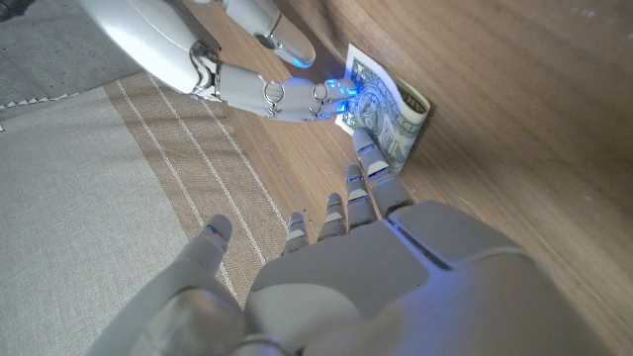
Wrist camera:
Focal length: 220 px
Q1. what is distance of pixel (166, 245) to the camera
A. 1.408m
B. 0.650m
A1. B

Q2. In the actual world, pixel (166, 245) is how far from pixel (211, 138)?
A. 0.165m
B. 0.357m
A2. B

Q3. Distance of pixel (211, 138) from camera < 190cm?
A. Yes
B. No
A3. A

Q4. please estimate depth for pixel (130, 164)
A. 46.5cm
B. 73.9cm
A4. B

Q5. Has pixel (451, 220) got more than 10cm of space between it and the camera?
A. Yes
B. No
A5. B

